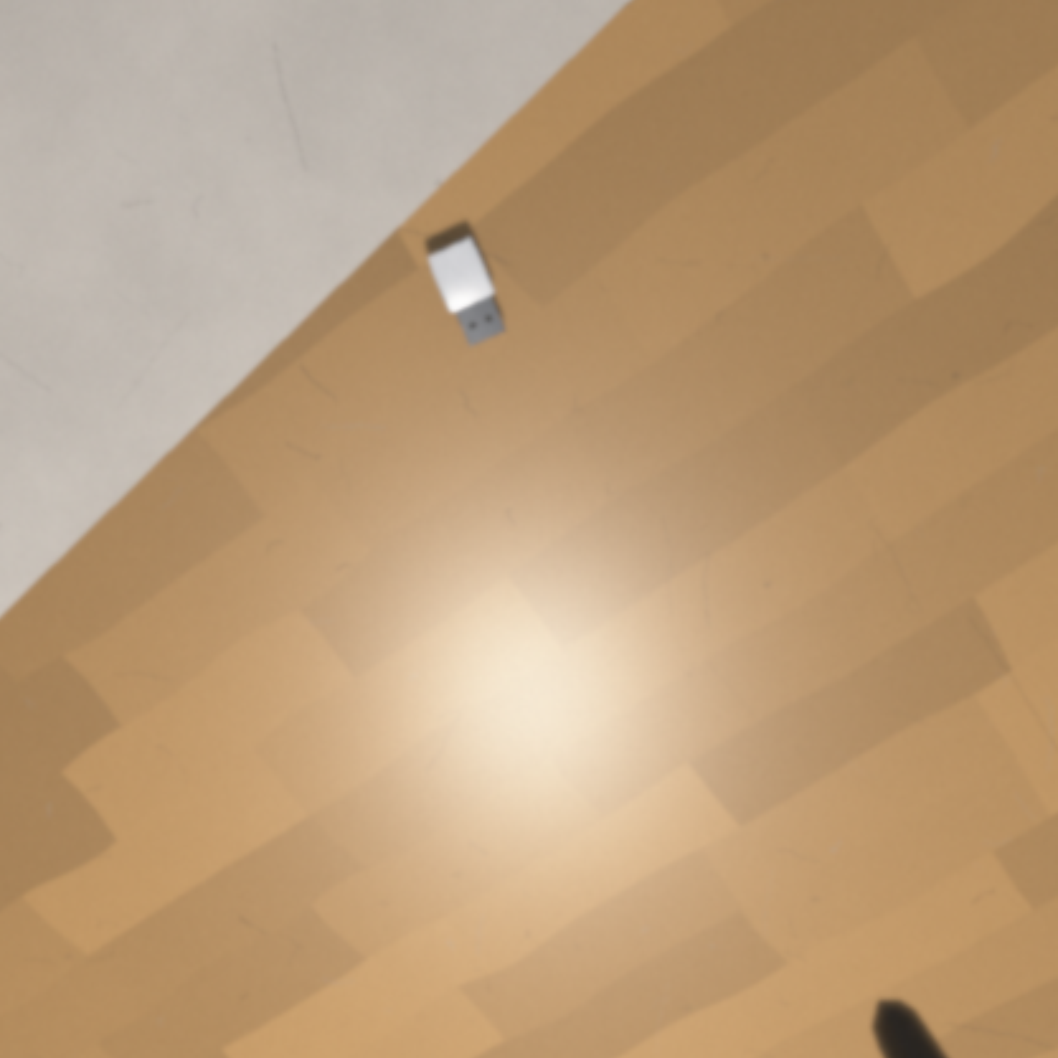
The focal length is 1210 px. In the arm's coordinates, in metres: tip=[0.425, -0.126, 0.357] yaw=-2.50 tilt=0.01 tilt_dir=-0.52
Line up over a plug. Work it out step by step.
Plug: pixel (468, 290)
Where the gripper would land: (403, 345)
Offset right in the picture ~ 0.019 m
Offset up in the picture ~ 0.019 m
Picture right, in the arm's axes = (cos(yaw), sin(yaw)) = (cos(-2.50), sin(-2.50)) = (-0.801, -0.598)
Picture up, in the arm's axes = (-sin(yaw), cos(yaw)) = (0.598, -0.801)
Move = offset right * picture right + offset up * picture up = 0.019 * (-0.801, -0.598) + 0.019 * (0.598, -0.801) = (-0.004, -0.027) m
Target = tip + move = (0.425, -0.126) + (-0.004, -0.027) = (0.421, -0.153) m
Length of the move = sqrt((-0.004)**2 + (-0.027)**2) = 0.027 m
Lined up already (within 0.02 m)? 0.027 >= 0.02, so no
